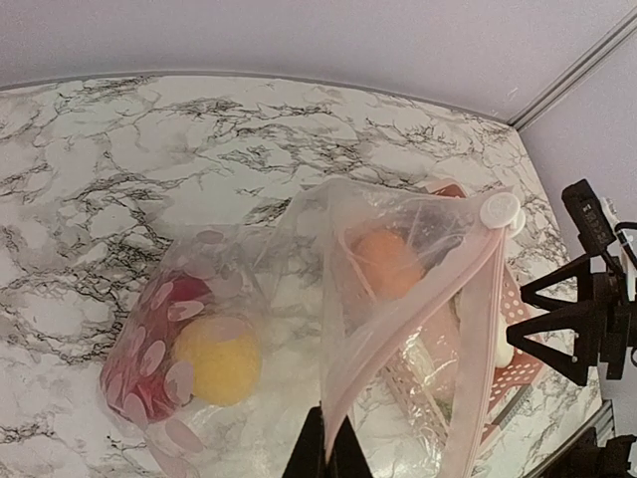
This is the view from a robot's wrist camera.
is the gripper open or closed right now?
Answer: it looks closed
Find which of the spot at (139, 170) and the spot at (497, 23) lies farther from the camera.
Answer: the spot at (497, 23)
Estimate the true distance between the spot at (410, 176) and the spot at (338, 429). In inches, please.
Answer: approximately 18.8 inches
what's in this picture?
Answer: a black gripper is over a marble-patterned surface with a clear plastic bag holding round yellow and red items, and a reddish basket with more items in it.
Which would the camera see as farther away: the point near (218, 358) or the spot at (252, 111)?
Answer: the spot at (252, 111)
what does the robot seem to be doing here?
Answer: it seems to be handling a see-through plastic bag with produce-like items in it.
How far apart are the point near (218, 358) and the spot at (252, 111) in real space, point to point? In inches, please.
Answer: approximately 13.8 inches
